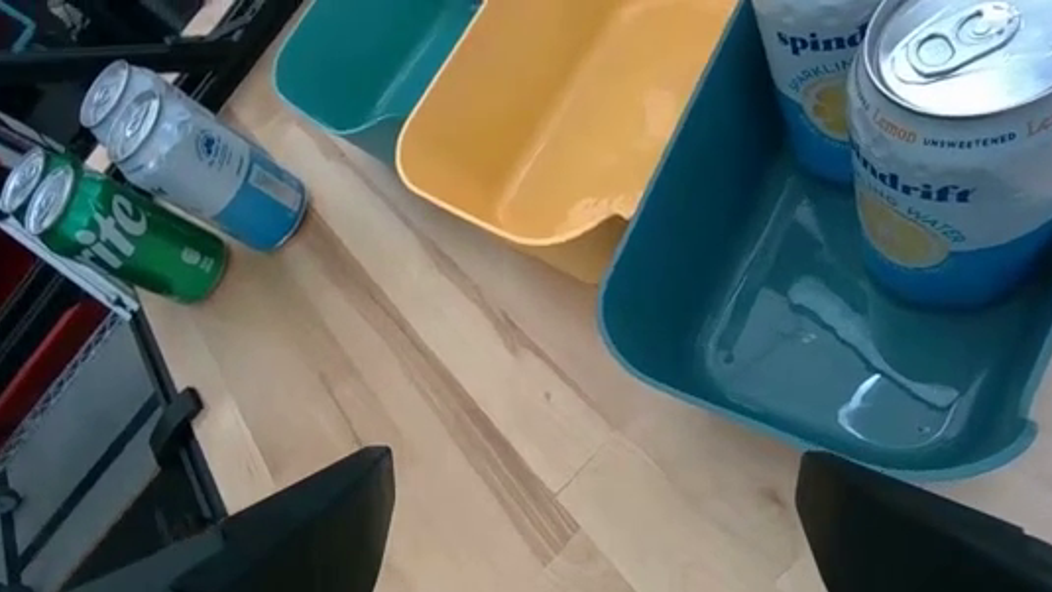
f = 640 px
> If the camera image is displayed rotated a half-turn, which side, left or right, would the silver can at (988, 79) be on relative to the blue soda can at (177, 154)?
left
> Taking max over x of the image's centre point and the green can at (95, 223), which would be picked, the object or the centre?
the centre
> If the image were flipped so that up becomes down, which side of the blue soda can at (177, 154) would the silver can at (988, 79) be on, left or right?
right
